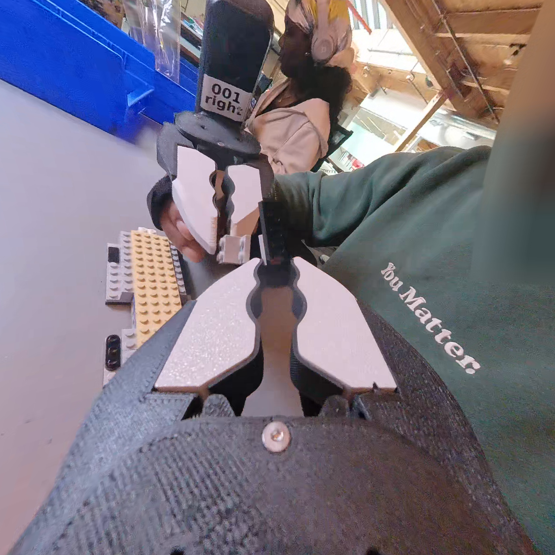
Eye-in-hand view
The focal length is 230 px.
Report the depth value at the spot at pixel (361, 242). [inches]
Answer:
11.9 in
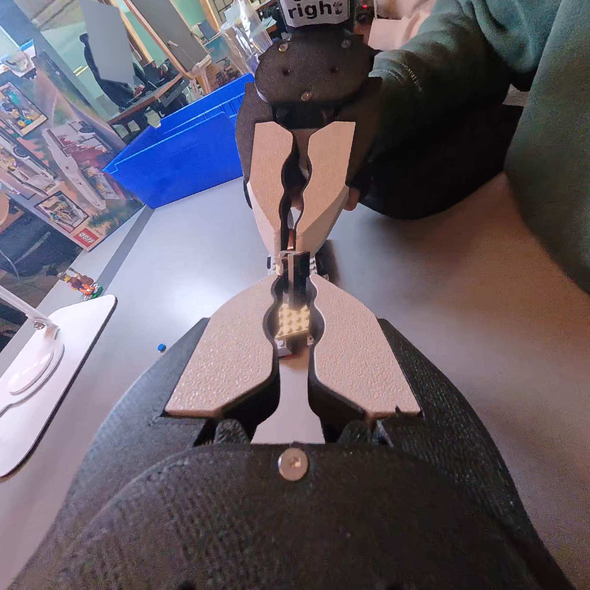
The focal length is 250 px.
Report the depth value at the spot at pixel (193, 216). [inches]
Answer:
17.5 in
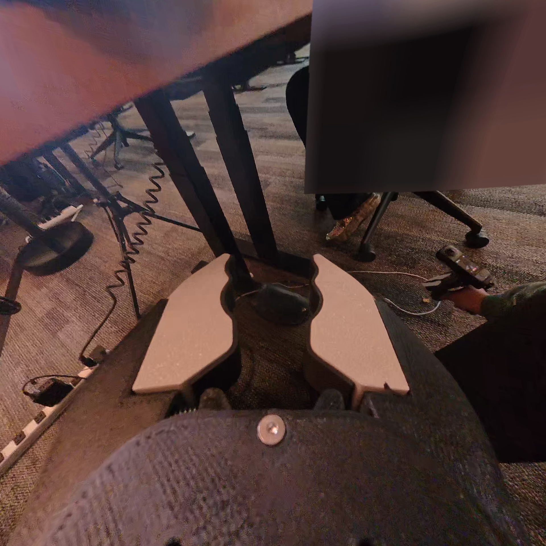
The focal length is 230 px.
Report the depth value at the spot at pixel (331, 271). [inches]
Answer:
4.3 in
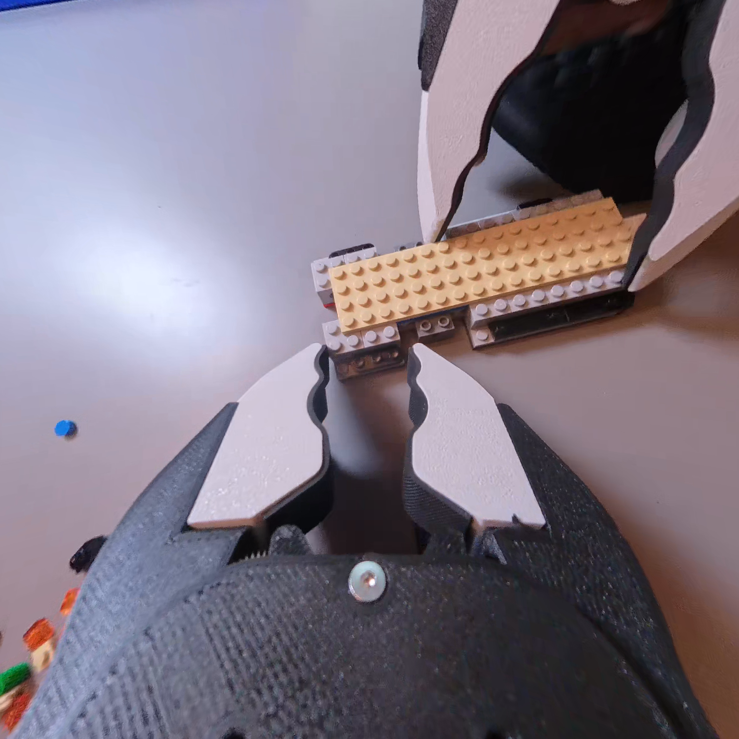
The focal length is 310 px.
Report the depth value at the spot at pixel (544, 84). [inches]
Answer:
6.3 in
